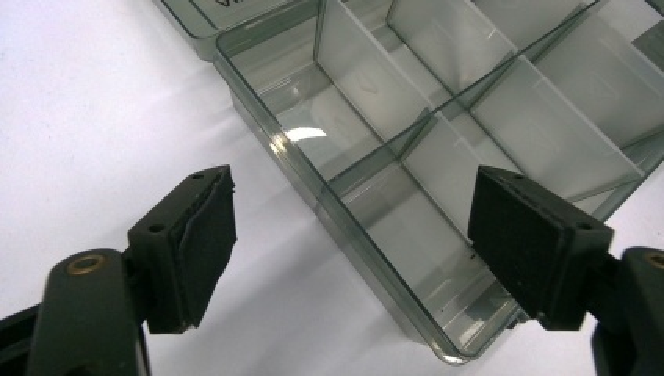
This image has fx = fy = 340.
**What's the z-distance of the point at (x=28, y=144) from the camera?**
Roughly 0.136 m.

**How far is the point at (x=523, y=298) from where the picture was taken?**
It's roughly 0.080 m from the lens.

**Measure how far the point at (x=354, y=27) and the point at (x=199, y=293) are from each other.**
About 0.106 m.

**Depth comparison between the point at (x=199, y=293) and the point at (x=133, y=47): which is farther?**
The point at (x=133, y=47) is deeper.

**Tell me the depth offset from the point at (x=476, y=232) to the point at (x=528, y=52).**
Something like 0.046 m.

**The point at (x=354, y=27) — depth?**
It's roughly 0.127 m from the lens.

**How far is it from the point at (x=476, y=232) over to the point at (x=28, y=144)?**
Close to 0.171 m.

**I need the actual distance from the point at (x=133, y=47) to the point at (x=523, y=298), not the on-screen one.**
About 0.183 m.

